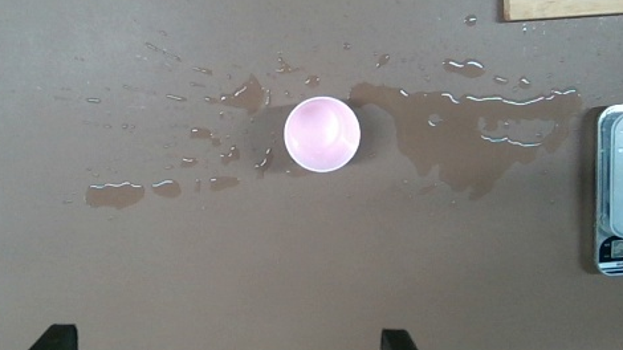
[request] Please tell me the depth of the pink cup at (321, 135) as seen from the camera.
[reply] approx. 0.574 metres
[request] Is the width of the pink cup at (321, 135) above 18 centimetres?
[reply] no
